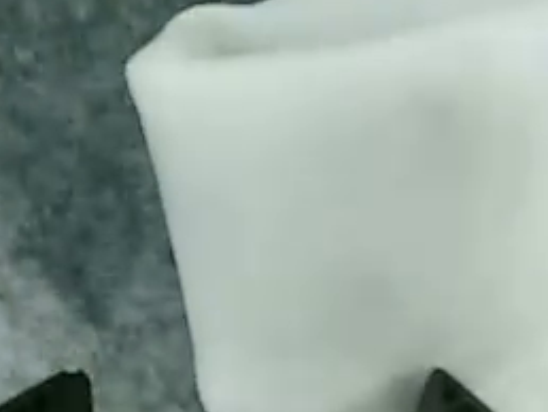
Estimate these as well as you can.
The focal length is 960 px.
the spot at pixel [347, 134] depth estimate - 0.118 m
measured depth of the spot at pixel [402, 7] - 0.117 m
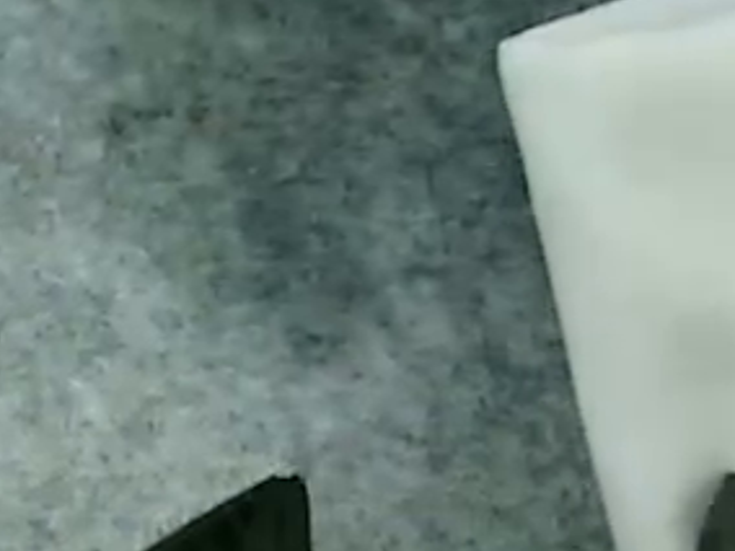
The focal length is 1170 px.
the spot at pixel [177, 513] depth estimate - 0.145 m
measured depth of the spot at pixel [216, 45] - 0.126 m
